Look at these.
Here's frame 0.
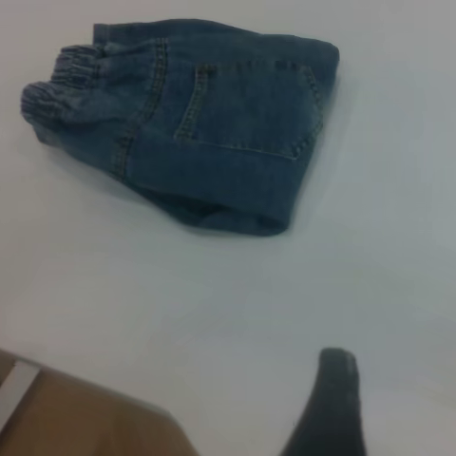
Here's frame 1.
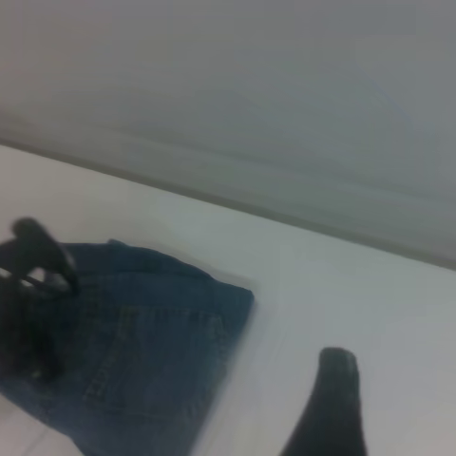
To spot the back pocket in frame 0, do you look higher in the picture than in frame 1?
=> Yes.
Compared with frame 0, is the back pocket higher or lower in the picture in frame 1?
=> Lower.
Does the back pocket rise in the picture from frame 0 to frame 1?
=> No.
